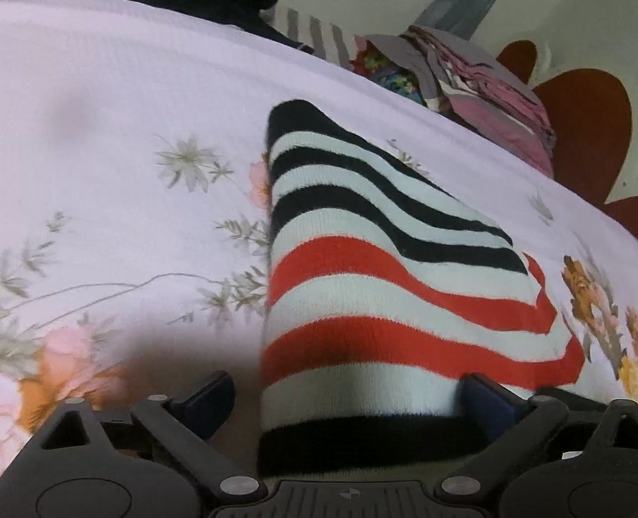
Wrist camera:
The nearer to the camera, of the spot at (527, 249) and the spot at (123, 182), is the spot at (123, 182).
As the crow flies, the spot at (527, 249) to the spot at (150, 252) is 347 mm.
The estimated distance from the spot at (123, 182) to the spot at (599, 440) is 220 mm.
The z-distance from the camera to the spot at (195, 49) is 287 mm.
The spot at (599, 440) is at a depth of 57 mm.
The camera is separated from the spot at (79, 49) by 226 mm.
